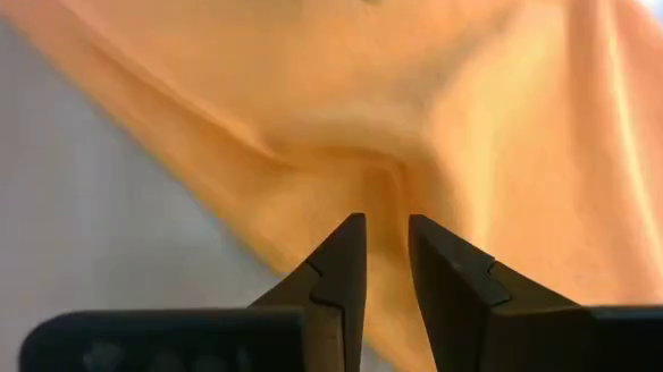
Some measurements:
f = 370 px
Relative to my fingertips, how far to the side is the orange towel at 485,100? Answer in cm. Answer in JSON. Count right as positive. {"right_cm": 4.1}
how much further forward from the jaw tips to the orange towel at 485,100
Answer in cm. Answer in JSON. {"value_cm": 6.0}
